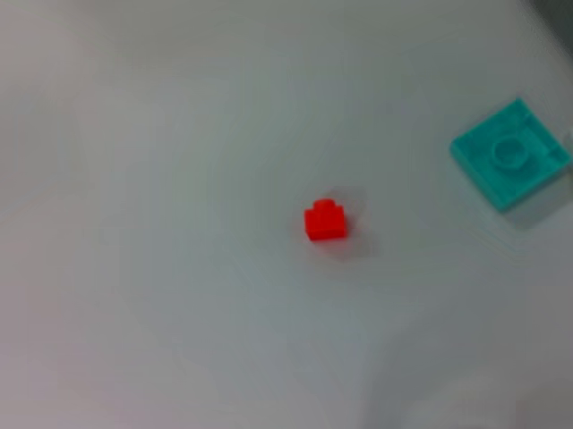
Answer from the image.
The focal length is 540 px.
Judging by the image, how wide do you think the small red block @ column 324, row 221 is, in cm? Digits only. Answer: 1.7
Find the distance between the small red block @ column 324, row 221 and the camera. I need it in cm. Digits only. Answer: 21.5
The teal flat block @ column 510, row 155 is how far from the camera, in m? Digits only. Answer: 0.215
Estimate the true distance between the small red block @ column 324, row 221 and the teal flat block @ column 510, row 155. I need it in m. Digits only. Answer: 0.078
